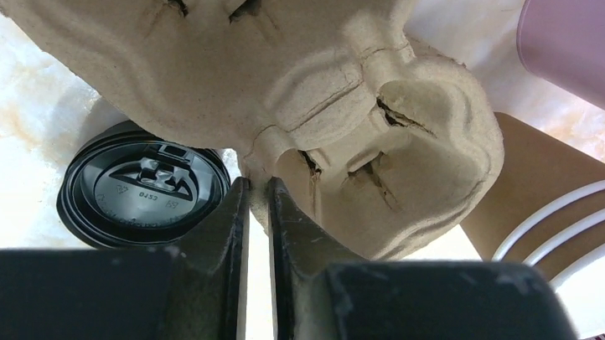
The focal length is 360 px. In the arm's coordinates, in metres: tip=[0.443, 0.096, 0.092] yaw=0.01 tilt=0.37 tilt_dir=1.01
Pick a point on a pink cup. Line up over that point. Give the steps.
Pink cup: pixel (568, 22)
Where the gripper would land: (233, 108)
Offset right in the picture ≈ 0.169 m
Offset up in the picture ≈ 0.051 m
Picture right, in the arm's axes = (cos(yaw), sin(yaw)) = (cos(0.01), sin(0.01)) = (1.000, 0.010)
Picture up, in the arm's axes = (-sin(yaw), cos(yaw)) = (-0.010, 1.000)
Move = offset right × picture right + offset up × picture up = 0.169 × (1.000, 0.010) + 0.051 × (-0.010, 1.000) = (0.168, 0.053) m
Goal = tip + move = (0.443, 0.096) + (0.168, 0.053) = (0.611, 0.149) m
Distance to move = √(0.168² + 0.053²) = 0.176 m
Lined up already (within 0.02 m)? 0.176 ≥ 0.02, so no
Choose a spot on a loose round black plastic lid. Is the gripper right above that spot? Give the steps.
Loose round black plastic lid: pixel (141, 189)
Where the gripper would land: (233, 108)
Offset right in the picture ≈ -0.056 m
Offset up in the picture ≈ -0.037 m
Picture right, in the arm's axes = (cos(yaw), sin(yaw)) = (cos(0.01), sin(0.01)) = (1.000, 0.010)
Picture up, in the arm's axes = (-sin(yaw), cos(yaw)) = (-0.010, 1.000)
Move = offset right × picture right + offset up × picture up = -0.056 × (1.000, 0.010) + (-0.037) × (-0.010, 1.000) = (-0.056, -0.038) m
Goal = tip + move = (0.443, 0.096) + (-0.056, -0.038) = (0.387, 0.058) m
Distance to move = √((-0.056)² + (-0.038)²) = 0.068 m
Lined up (within 0.02 m)? 0.068 ≥ 0.02, so no
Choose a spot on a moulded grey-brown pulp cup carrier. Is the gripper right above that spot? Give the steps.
Moulded grey-brown pulp cup carrier: pixel (232, 47)
Where the gripper would land: (233, 108)
Offset right in the picture ≈ -0.005 m
Offset up in the picture ≈ 0.050 m
Picture right, in the arm's axes = (cos(yaw), sin(yaw)) = (cos(0.01), sin(0.01)) = (1.000, 0.010)
Picture up, in the arm's axes = (-sin(yaw), cos(yaw)) = (-0.010, 1.000)
Move = offset right × picture right + offset up × picture up = -0.005 × (1.000, 0.010) + 0.050 × (-0.010, 1.000) = (-0.005, 0.050) m
Goal = tip + move = (0.443, 0.096) + (-0.005, 0.050) = (0.438, 0.146) m
Distance to move = √((-0.005)² + 0.050²) = 0.050 m
Lined up (within 0.02 m)? 0.050 ≥ 0.02, so no
